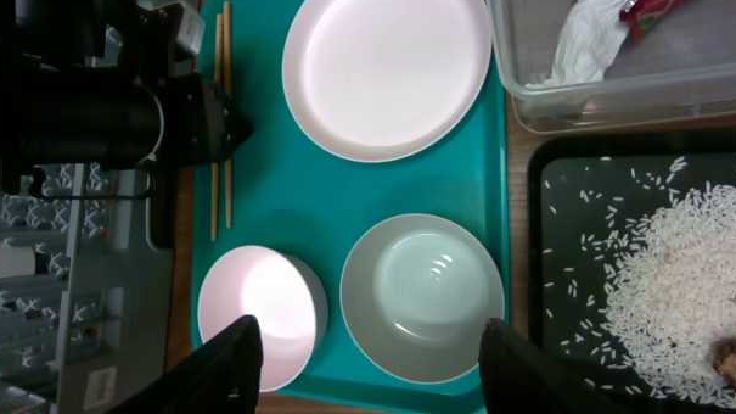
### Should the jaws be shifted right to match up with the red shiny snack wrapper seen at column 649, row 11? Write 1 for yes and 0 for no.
1

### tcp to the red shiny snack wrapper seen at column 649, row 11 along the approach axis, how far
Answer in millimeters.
211 mm

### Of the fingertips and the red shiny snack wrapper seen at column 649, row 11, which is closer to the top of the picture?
the red shiny snack wrapper seen at column 649, row 11

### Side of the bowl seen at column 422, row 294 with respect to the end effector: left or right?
right

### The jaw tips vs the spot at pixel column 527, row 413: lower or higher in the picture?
higher

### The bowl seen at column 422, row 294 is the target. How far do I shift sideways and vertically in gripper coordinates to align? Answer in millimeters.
right by 43 mm; down by 136 mm

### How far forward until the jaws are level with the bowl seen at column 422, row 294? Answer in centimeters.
18.6 cm

